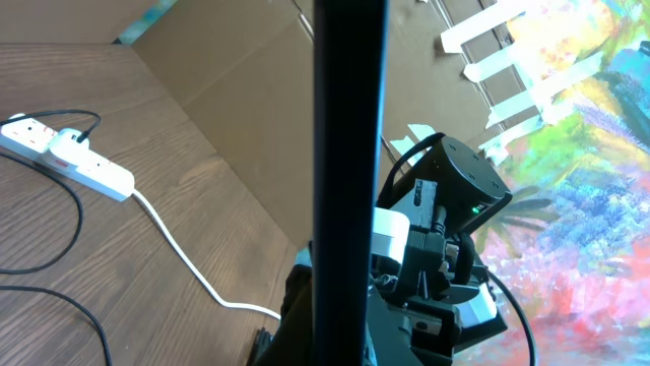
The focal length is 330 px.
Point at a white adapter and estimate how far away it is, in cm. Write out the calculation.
Pixel: (51, 147)
Endpoints: (60, 173), (79, 132)
Size in pixels = √((79 − 60)² + (173 − 132)²) = 45 px
True size ≈ 7.2 cm
Distance from the camera = focal length × true size / size in pixels = 330 × 7.2 / 45 = 52.8 cm
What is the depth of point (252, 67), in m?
0.92
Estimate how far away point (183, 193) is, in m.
0.78
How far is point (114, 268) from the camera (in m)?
0.54
